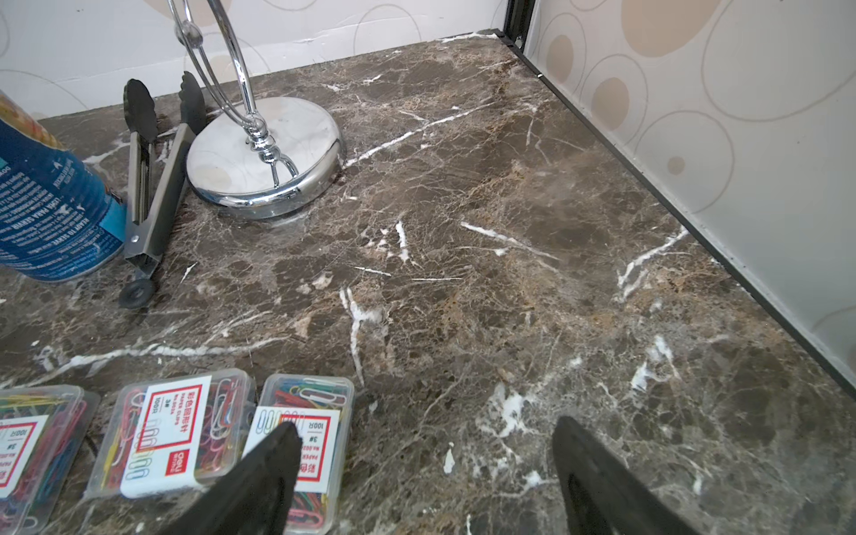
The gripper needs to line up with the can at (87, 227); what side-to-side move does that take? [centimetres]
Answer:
It comes to 25.9 cm to the left.
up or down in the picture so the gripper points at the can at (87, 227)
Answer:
Up in the wrist-cam view.
